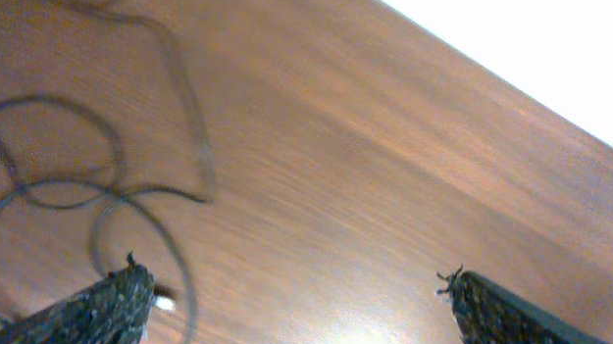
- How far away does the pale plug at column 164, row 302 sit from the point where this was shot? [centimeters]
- Roughly 30.3 cm from the viewpoint.
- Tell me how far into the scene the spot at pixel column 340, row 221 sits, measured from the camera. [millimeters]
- Somewhere near 338 mm.
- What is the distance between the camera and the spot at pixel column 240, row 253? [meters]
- It's roughly 0.318 m from the lens.
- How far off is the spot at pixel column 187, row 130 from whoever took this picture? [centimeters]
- Roughly 31.1 cm.
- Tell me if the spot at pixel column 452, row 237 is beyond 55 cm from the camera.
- No.
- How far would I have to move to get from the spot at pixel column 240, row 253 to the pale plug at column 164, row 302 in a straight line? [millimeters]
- About 84 mm apart.
